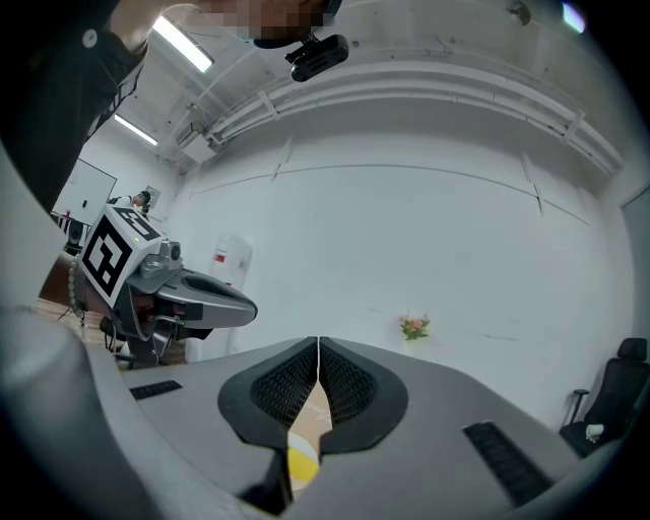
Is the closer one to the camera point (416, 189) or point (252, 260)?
point (416, 189)

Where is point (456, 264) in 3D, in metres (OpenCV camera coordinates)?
(0.788, 0.032, 0.750)

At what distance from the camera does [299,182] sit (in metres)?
1.356

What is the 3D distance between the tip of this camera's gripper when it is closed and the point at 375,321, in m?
0.864

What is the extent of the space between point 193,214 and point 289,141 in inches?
80.29

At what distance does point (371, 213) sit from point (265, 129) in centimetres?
248.4

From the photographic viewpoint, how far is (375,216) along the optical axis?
101.1cm

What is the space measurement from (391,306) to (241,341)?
4.084ft

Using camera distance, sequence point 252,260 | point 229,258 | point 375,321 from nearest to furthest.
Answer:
point 375,321
point 229,258
point 252,260

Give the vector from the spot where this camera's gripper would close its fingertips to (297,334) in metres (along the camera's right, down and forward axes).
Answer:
(-0.182, 0.473, 0.891)

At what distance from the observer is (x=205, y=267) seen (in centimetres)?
158.5

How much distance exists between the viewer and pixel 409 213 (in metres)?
0.930

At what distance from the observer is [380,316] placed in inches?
33.36

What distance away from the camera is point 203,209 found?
2005mm

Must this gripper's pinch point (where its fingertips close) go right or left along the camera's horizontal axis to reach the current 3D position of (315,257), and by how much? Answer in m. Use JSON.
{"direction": "left", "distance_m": 0.057}

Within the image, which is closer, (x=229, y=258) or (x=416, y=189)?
(x=416, y=189)

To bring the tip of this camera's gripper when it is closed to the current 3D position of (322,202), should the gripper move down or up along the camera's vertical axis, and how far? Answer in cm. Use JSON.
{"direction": "up", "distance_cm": 50.9}

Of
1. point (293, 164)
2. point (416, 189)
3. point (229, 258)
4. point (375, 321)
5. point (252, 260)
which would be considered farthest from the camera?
point (293, 164)

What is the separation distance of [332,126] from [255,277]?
6.050ft

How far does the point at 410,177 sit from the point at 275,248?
47.65 inches

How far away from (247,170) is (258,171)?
28.6cm

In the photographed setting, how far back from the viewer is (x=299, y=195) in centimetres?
130.8

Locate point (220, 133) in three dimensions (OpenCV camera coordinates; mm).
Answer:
(-1566, -1906, 1671)

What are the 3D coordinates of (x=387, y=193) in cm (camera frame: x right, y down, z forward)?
(45.9, -47.8, 102.2)

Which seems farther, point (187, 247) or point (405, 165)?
point (187, 247)

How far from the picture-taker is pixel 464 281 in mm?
708

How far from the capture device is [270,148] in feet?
5.741
